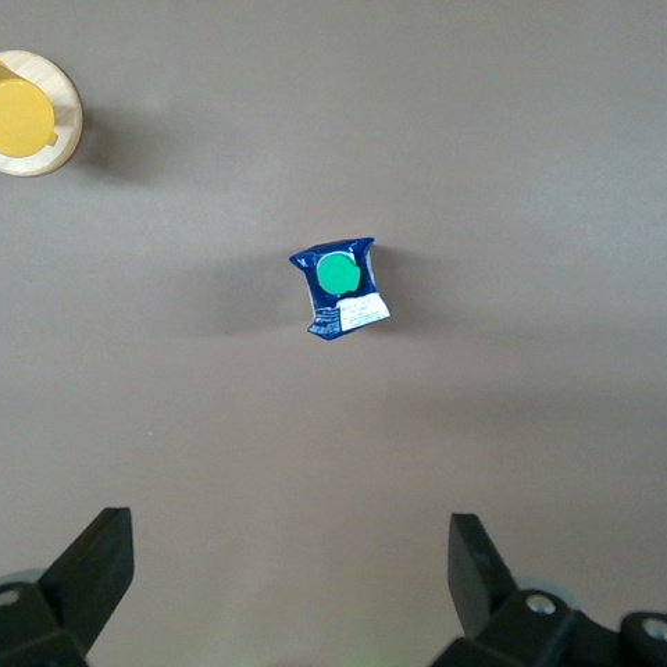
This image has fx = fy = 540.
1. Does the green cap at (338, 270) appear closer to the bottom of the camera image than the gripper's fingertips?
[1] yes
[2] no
2
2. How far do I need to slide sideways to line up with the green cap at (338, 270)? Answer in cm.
right 2.0 cm
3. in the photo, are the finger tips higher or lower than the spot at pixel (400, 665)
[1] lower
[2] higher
2
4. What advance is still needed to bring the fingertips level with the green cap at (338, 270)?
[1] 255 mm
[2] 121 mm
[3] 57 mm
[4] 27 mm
1
